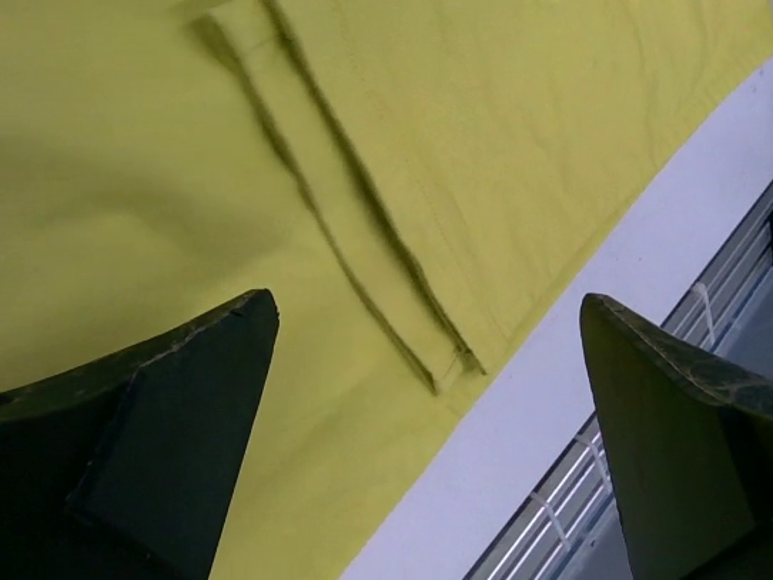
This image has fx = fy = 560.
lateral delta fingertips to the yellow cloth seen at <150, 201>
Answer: left 85 mm
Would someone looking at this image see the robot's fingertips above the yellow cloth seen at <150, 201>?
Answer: no
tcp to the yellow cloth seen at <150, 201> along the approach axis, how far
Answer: 35 mm
